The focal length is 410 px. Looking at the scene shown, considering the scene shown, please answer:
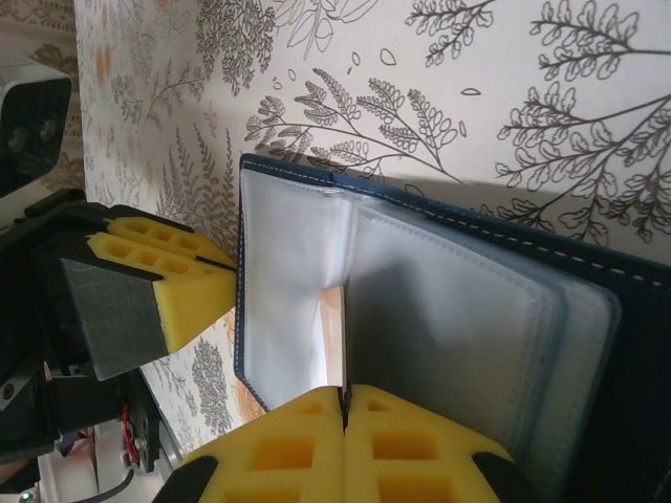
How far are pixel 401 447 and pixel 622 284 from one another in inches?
1.84

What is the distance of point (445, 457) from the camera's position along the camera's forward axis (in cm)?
6.3

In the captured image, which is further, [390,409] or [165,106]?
[165,106]

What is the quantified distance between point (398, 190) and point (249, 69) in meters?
0.100

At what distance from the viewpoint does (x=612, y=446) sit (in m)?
0.070

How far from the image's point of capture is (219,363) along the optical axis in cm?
22.8

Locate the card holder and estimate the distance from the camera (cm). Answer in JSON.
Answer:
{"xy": [419, 304], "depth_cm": 9.7}

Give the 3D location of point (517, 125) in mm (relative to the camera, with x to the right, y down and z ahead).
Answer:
(37, -26, 84)

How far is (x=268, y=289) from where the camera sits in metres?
0.160

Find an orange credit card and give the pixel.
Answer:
[333, 335]

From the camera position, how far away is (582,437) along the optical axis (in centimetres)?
7.2

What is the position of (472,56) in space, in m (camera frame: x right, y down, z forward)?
(0.030, -0.043, 0.090)

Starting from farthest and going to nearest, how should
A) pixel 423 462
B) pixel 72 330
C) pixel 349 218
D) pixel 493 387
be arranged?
1. pixel 72 330
2. pixel 349 218
3. pixel 493 387
4. pixel 423 462

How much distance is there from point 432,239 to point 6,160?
5.73 inches

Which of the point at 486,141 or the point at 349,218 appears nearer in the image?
the point at 486,141

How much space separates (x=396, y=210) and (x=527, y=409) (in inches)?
2.14

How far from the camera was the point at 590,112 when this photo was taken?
73mm

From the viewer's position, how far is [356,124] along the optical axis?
12.1 centimetres

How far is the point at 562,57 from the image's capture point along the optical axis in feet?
0.248
